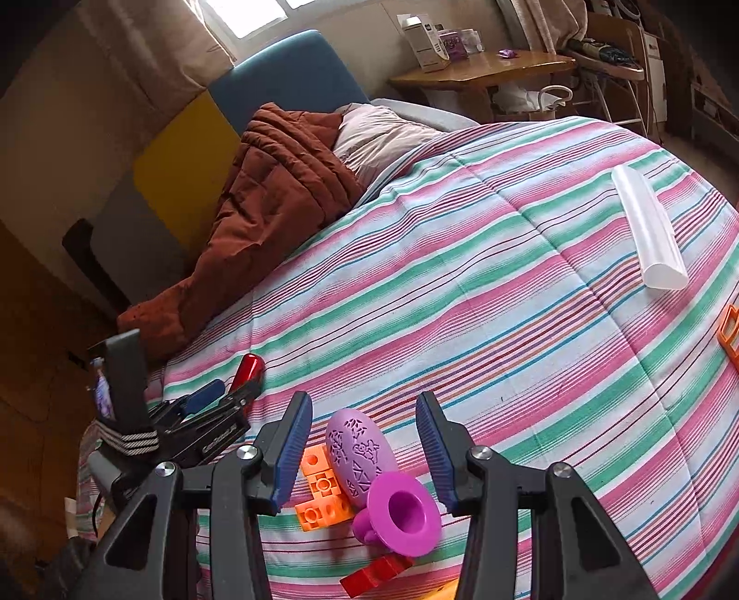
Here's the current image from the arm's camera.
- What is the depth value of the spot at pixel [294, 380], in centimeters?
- around 26.0 centimeters
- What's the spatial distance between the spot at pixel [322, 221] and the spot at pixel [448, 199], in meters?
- around 0.173 meters
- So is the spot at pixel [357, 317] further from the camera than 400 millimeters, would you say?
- no
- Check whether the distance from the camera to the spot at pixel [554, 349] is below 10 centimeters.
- no
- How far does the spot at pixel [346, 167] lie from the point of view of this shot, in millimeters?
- around 388 millimeters
